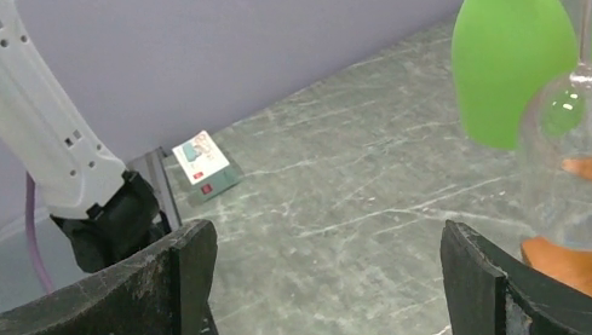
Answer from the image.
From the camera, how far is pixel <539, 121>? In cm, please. Somewhere near 25.9 cm.
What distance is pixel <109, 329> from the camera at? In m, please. That's 0.087 m.
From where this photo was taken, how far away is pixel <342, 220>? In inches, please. About 23.1 in.
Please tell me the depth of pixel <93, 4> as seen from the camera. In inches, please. 28.1 in or so.
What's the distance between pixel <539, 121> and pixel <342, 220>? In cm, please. ~34.7 cm
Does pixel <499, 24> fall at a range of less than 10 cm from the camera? No
